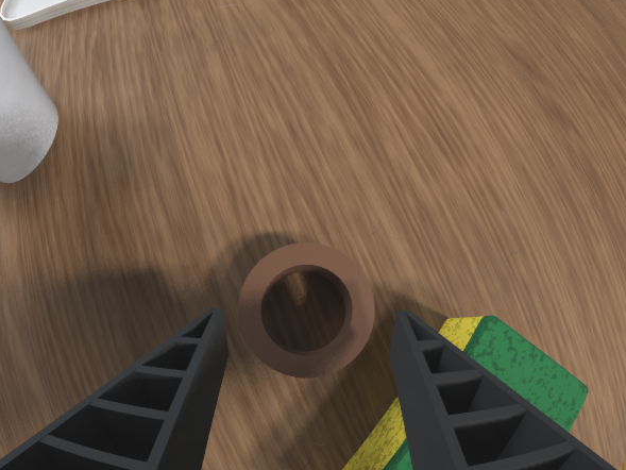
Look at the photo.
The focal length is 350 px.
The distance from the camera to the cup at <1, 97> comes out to 10.3 cm.
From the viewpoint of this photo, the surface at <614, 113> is 17.7 cm away.
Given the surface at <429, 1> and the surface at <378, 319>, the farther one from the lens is the surface at <429, 1>.
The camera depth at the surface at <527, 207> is 15.5 cm.
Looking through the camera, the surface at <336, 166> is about 15.5 cm away.
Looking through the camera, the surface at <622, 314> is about 14.3 cm away.
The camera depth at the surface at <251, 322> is 11.9 cm.
